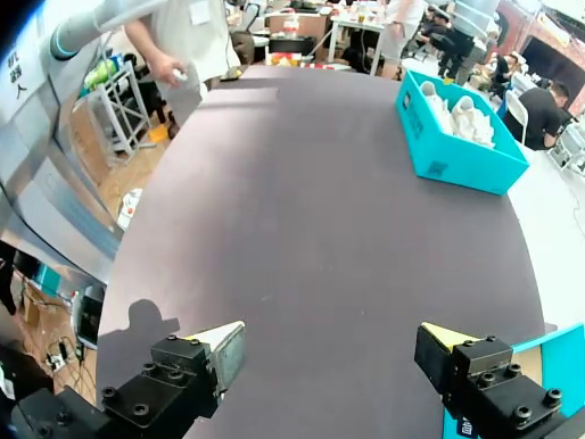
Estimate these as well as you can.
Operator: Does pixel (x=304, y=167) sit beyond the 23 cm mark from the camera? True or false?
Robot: True
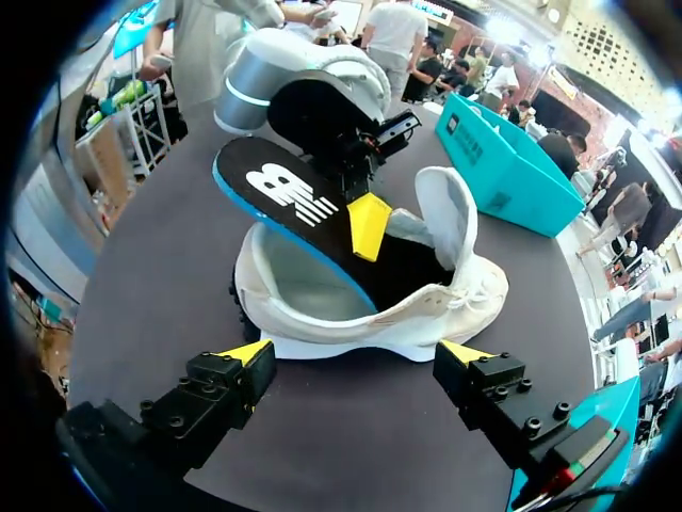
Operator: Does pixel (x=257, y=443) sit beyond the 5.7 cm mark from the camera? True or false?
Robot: True
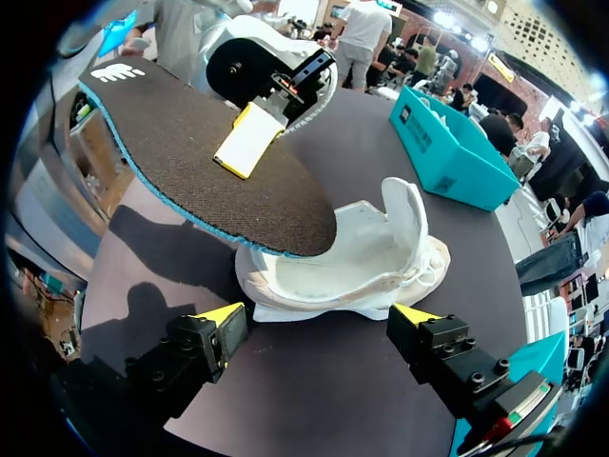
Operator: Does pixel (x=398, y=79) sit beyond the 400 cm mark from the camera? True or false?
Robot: False
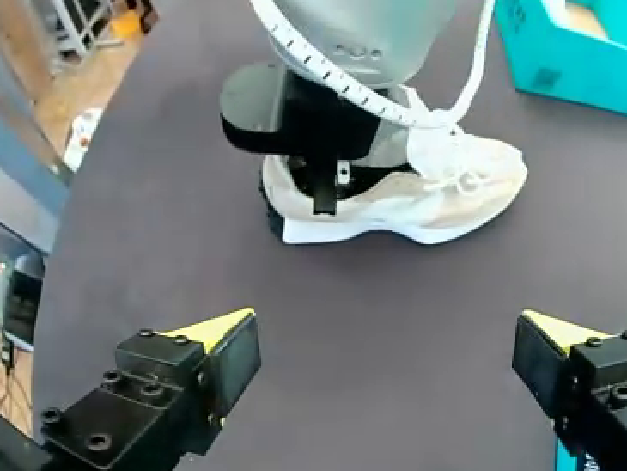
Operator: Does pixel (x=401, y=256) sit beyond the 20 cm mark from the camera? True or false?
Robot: True
